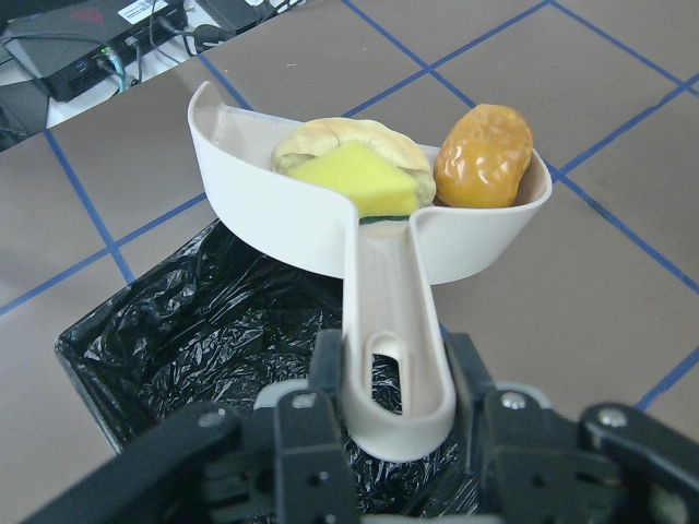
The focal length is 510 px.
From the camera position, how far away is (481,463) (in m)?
0.107

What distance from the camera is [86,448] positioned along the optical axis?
0.488 meters

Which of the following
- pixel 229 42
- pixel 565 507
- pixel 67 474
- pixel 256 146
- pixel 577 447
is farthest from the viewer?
pixel 229 42

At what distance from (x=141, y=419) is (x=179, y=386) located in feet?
0.144

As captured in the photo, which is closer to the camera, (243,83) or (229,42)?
(243,83)

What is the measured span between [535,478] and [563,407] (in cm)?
45.3

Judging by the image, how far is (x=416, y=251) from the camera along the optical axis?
0.191m

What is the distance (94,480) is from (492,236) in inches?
8.06

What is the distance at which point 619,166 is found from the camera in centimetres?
63.4

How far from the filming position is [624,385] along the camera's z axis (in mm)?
502

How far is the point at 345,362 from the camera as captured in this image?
0.468 ft

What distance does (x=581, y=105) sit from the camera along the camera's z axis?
0.672 meters

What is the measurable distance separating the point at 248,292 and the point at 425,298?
0.356m

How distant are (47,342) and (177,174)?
0.252 metres

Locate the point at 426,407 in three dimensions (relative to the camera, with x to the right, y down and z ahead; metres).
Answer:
(0.021, 0.042, 0.144)

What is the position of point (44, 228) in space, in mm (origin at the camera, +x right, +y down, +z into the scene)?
(-387, -40, 629)

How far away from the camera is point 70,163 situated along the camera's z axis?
0.676 meters

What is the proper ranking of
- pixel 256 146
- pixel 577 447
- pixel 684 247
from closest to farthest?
pixel 577 447
pixel 256 146
pixel 684 247

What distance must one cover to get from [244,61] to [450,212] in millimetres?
618

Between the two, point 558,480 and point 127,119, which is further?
point 127,119

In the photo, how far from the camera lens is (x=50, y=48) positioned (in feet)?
2.540

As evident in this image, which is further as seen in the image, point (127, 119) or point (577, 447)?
point (127, 119)

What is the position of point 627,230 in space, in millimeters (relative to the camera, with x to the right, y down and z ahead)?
(318, -35, 587)
